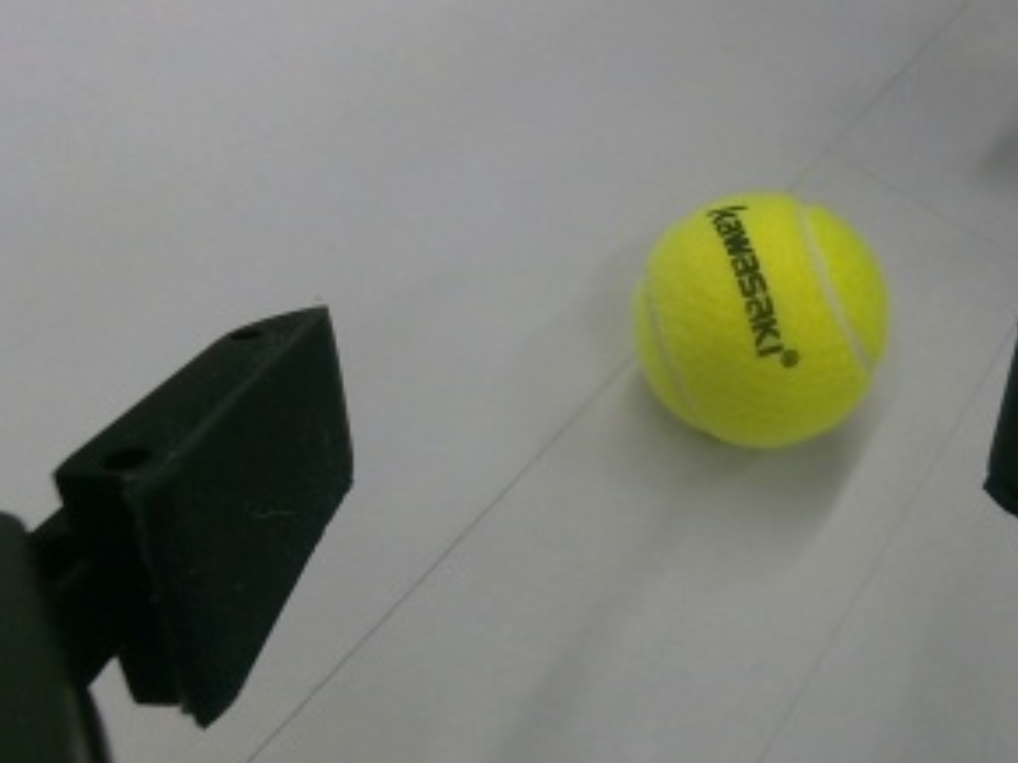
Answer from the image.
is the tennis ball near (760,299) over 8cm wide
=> no
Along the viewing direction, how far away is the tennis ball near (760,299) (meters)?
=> Its depth is about 0.174m.
